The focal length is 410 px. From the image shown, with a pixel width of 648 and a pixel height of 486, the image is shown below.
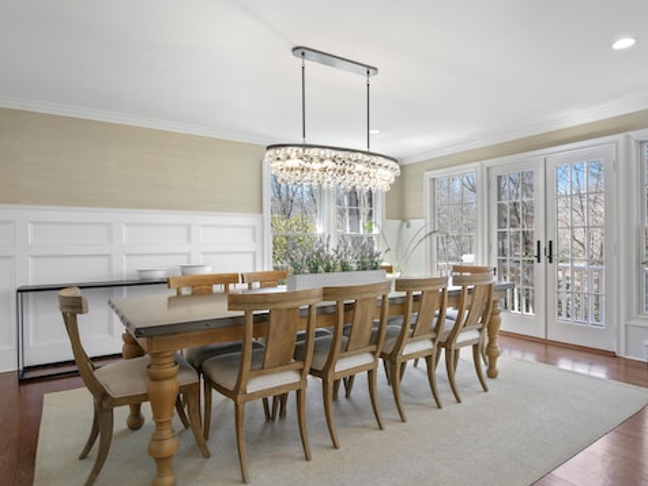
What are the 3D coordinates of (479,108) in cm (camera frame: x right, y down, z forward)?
(161, -139, 415)

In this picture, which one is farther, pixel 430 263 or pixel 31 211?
pixel 430 263

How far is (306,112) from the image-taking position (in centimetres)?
431

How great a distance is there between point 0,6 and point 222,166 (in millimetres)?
2728

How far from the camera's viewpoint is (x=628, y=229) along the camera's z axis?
3.83 m

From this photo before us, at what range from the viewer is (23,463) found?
2382mm

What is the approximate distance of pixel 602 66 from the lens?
121 inches

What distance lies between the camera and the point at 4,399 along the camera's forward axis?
3.39 metres

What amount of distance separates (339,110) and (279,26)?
171 centimetres

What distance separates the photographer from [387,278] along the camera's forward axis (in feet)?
11.2

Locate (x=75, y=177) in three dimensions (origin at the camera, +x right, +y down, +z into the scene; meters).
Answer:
(-2.47, -0.65, 4.38)

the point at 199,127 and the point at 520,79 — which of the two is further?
the point at 199,127

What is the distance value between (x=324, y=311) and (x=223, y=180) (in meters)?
3.18

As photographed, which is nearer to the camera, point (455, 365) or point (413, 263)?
point (455, 365)

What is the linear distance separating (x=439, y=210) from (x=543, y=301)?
205 cm

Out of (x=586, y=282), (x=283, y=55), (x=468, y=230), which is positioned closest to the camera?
(x=283, y=55)

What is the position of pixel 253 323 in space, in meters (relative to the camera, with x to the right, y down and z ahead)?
(-0.36, 0.42, 2.21)

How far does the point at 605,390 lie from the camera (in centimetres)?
302

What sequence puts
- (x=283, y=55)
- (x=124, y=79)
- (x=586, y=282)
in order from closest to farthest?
(x=283, y=55)
(x=124, y=79)
(x=586, y=282)

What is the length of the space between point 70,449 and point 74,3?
254cm

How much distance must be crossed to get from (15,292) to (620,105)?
19.9ft

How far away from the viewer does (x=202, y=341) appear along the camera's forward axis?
2.17m

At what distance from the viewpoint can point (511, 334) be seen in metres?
4.98
